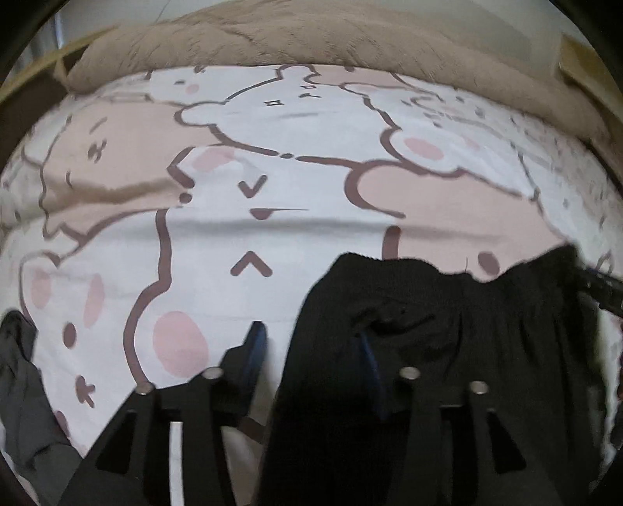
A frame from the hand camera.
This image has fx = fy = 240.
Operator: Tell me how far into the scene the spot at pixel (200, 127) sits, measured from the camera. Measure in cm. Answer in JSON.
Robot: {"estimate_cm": 24.2}
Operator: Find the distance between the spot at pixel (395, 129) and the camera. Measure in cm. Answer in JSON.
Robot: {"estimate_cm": 25.0}
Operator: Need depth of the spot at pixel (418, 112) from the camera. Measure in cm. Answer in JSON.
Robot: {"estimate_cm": 29.1}
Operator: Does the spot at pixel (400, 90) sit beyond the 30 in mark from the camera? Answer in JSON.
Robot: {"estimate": false}
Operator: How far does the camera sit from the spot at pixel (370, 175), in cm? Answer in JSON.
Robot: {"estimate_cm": 20.1}
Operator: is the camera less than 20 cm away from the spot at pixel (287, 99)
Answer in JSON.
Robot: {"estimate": false}
